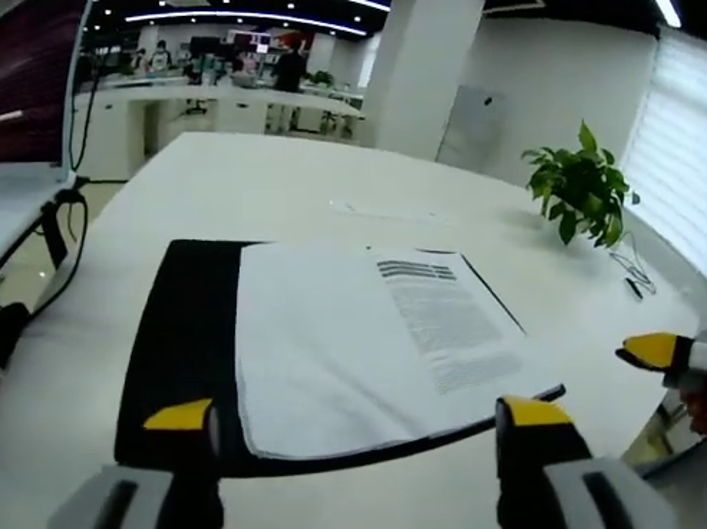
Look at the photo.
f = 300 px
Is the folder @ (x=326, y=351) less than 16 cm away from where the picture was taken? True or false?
false
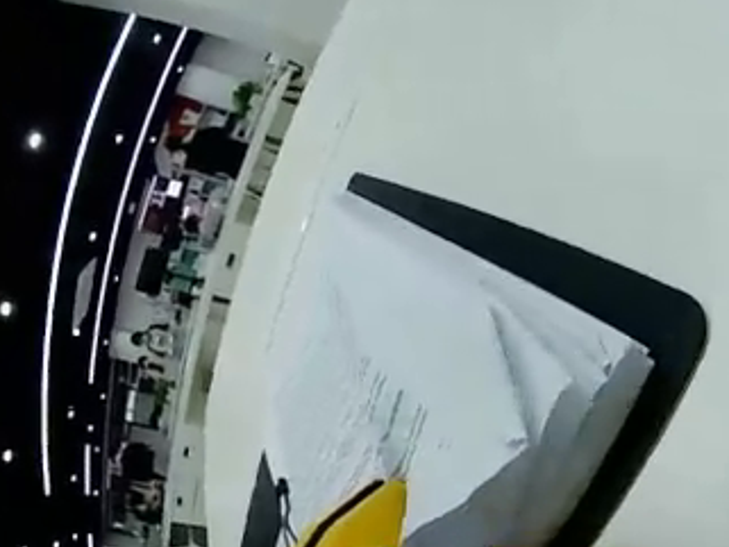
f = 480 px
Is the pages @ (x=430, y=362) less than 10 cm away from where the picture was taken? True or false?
false
